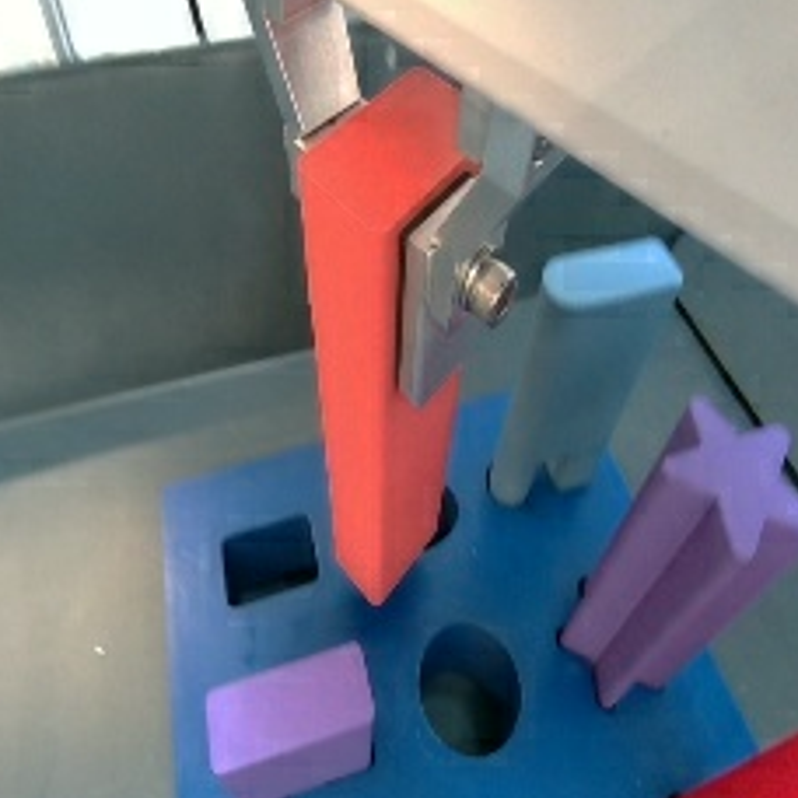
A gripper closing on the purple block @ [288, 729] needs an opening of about 5.2cm.
